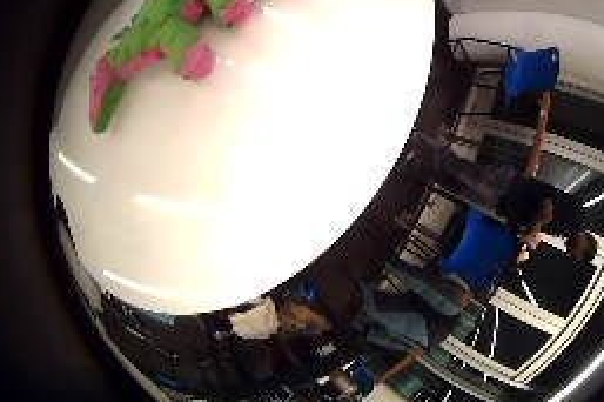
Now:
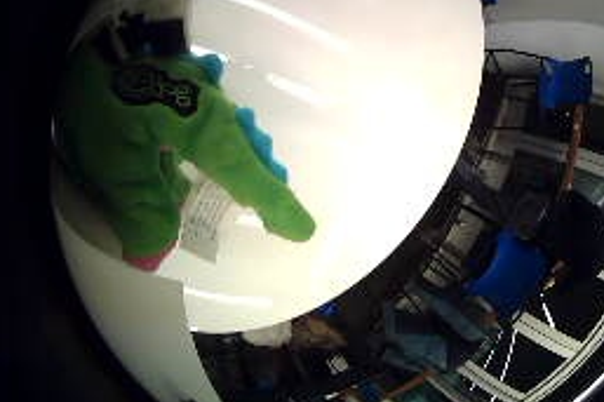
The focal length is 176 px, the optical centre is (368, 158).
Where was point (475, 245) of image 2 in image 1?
[448, 227]
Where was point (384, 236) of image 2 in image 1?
[340, 209]
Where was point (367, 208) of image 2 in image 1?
[322, 183]
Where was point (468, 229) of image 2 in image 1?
[441, 211]
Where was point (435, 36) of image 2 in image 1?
[380, 33]
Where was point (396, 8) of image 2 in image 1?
[340, 11]
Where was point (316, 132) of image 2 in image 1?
[272, 121]
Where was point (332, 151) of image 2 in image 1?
[287, 136]
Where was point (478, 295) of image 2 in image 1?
[451, 272]
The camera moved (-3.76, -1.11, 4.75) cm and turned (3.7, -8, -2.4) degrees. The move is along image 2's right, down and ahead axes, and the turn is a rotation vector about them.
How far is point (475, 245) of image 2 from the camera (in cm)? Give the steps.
Match in image 1: (448, 227)
Lens distortion: too large to triangulate
Depth ≈ 183.5 cm
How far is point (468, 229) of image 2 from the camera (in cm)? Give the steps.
Match in image 1: (441, 211)
Lens distortion: too large to triangulate
Depth ≈ 197.9 cm
